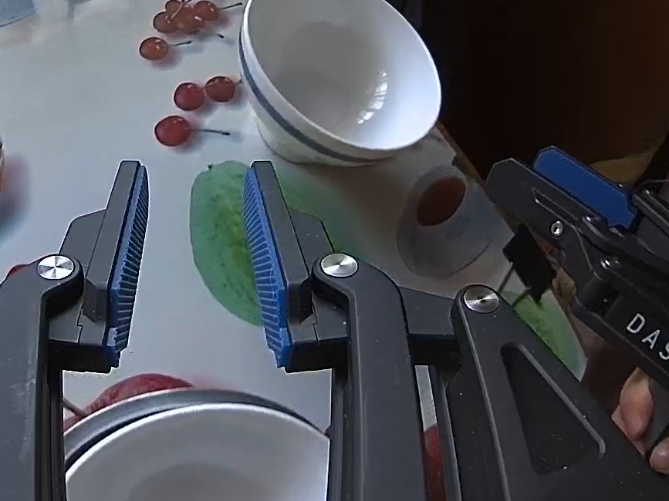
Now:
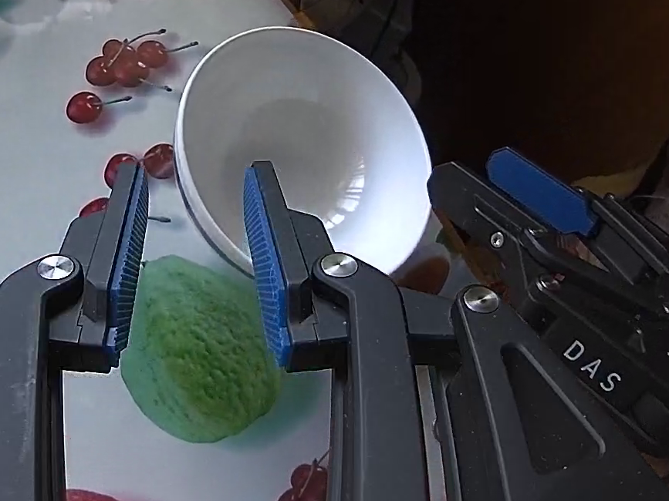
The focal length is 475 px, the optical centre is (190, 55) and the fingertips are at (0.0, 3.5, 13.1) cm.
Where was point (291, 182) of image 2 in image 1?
[321, 102]
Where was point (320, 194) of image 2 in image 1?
[346, 111]
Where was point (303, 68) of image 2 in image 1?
[331, 3]
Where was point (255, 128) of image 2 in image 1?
[292, 54]
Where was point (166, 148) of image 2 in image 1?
[222, 79]
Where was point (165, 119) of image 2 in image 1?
[221, 57]
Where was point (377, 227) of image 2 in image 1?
[400, 130]
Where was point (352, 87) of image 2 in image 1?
[373, 22]
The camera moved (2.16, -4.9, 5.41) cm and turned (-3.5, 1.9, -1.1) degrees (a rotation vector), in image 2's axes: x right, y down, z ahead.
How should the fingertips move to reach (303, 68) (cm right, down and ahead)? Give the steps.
Match in image 1: (331, 3)
Lens distortion: small
Without the rotation = (331, 3) rotated by (3.5, -1.9, 1.1) degrees = (316, -23)
Shift in y = -23 - 68 = -91 px
Pixels from centre = -23 - 55 = -78 px
Depth = (focal length · move down - pixels from centre · move ahead) / shift = (475 · (-4.9) - (-78) · 5.41) / (-91) = (-2327.5 - (-421.98)) / (-91) = -1905.52 / (-91) = 20.9 cm
Right of the camera = (x - centre x) · depth / focal length = (303 - 190) · 20.9 / 475 = 5.0 cm
Down from the camera = (y - centre y) · depth / focal length = (68 - 55) · 20.9 / 475 = 0.6 cm
From the fingertips = (right, down, depth) - fingertips = (5.0, 0.6, 20.9) - (0.0, 3.5, 13.1) = (5.0, -2.9, 7.8) cm
Between the fingers? no
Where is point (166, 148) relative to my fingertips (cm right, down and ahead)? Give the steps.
Match in image 1: (222, 79)
Lens distortion: small
Without the rotation = (222, 79) rotated by (3.5, -1.9, 1.1) degrees = (206, 50)
Shift in y = 50 - 148 = -98 px
Pixels from centre = 50 - 55 = -5 px
Depth = (focal length · move down - pixels from centre · move ahead) / shift = (475 · (-4.9) - (-5) · 5.41) / (-98) = (-2327.5 - (-27.05)) / (-98) = -2300.45 / (-98) = 23.5 cm
Right of the camera = (x - centre x) · depth / focal length = (166 - 190) · 23.5 / 475 = -1.2 cm
Down from the camera = (y - centre y) · depth / focal length = (148 - 55) · 23.5 / 475 = 4.6 cm
From the fingertips = (right, down, depth) - fingertips = (-1.2, 4.6, 23.5) - (0.0, 3.5, 13.1) = (-1.2, 1.1, 10.4) cm
Between the fingers? no
